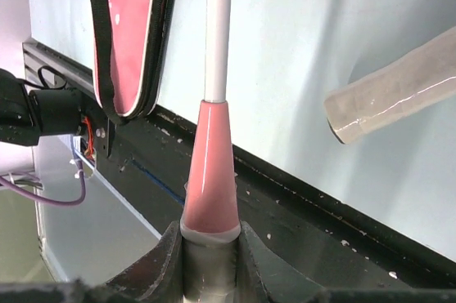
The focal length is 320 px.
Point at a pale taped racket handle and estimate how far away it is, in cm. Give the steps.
Pixel: (432, 73)
Edge pixels: (396, 61), (420, 109)
Size in the image = √((420 − 396)² + (109 − 61)²) = 54 px
True size ≈ 2.5 cm
Distance from the camera = focal length × true size / size in the image = 320 × 2.5 / 54 = 14.8 cm
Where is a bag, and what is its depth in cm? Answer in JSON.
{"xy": [130, 23], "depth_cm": 30.7}
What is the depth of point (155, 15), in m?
0.277
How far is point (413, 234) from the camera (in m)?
0.174
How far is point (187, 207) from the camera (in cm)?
11.5
